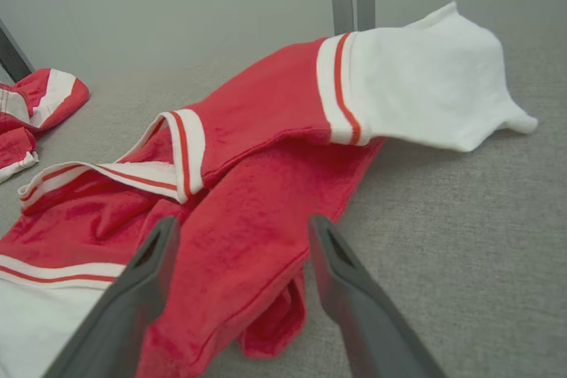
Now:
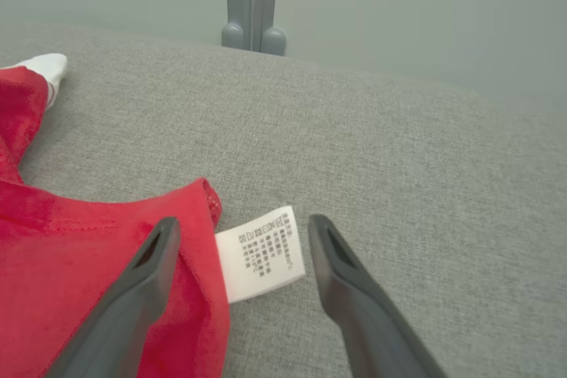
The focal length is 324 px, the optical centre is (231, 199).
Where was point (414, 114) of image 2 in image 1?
[526, 21]
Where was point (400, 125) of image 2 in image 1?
[517, 27]
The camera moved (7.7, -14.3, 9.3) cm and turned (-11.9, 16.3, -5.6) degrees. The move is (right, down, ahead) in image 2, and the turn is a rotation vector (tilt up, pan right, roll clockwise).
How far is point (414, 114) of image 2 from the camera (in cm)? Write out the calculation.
In image 1: (526, 21)
Lens distortion: too large to triangulate
Estimated depth ≈ 21.5 cm
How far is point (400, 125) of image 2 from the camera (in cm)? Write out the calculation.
In image 1: (517, 27)
Lens distortion: too large to triangulate
Estimated depth ≈ 20.6 cm
